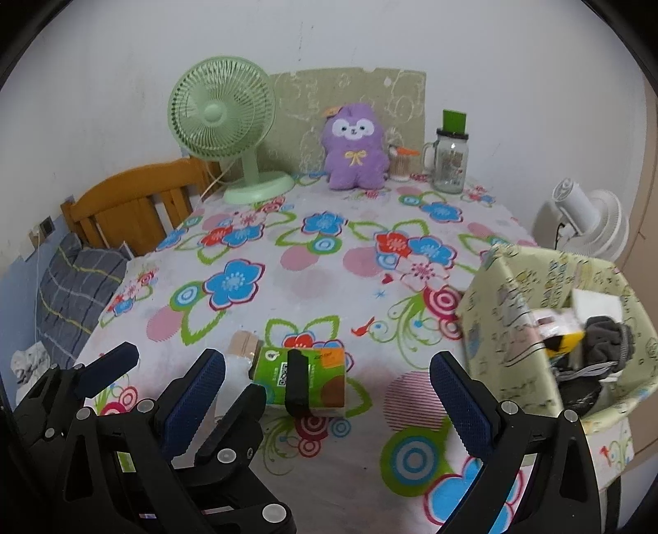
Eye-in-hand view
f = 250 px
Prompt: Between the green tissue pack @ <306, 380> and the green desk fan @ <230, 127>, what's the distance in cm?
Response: 42.8 centimeters

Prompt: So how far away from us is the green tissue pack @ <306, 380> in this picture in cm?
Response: 18.6 centimeters

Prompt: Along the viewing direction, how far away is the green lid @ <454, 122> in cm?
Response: 39.6 centimeters

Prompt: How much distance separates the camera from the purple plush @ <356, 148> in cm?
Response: 47.5 centimeters

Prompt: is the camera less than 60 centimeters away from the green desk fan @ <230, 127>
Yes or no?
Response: yes

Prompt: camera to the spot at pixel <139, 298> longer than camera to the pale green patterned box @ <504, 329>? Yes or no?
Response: yes

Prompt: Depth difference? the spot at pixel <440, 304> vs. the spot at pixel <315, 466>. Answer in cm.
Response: 11.1 centimeters

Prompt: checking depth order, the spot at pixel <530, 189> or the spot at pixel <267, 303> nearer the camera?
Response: the spot at pixel <267, 303>

